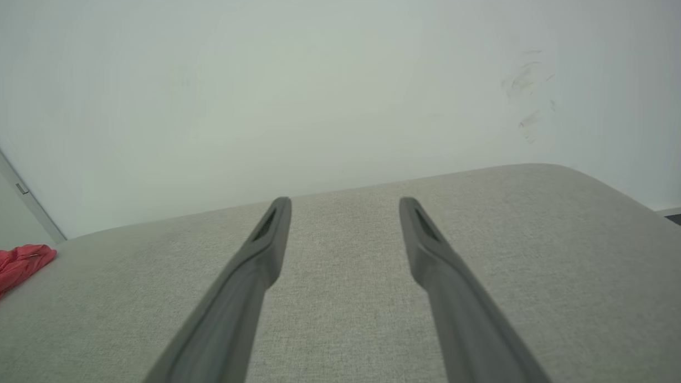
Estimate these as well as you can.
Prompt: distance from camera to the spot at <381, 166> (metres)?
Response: 0.672 m

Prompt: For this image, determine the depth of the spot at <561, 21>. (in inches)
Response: 20.1 in

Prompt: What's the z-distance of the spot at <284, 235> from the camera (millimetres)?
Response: 96 mm

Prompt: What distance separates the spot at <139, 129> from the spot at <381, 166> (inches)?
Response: 24.5 in

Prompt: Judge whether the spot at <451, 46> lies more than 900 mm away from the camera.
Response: no

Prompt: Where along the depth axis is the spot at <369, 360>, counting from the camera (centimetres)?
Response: 21.6 cm

